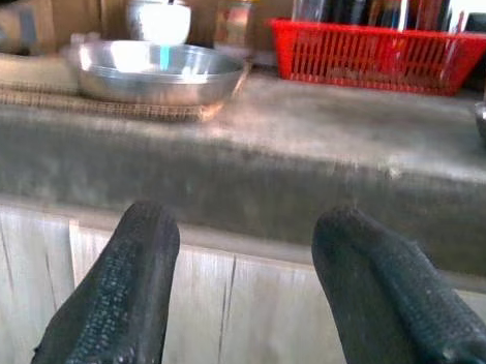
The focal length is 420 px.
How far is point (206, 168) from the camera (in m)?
0.330
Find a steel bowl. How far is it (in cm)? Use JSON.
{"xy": [132, 63], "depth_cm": 48.6}
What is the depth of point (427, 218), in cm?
30.6
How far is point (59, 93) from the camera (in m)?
0.401
